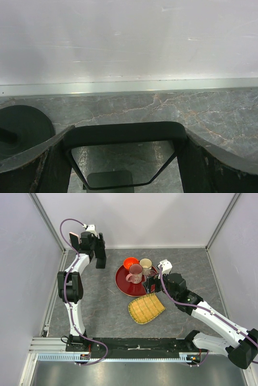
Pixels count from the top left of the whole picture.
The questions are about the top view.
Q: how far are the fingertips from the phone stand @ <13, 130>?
8.6 inches.
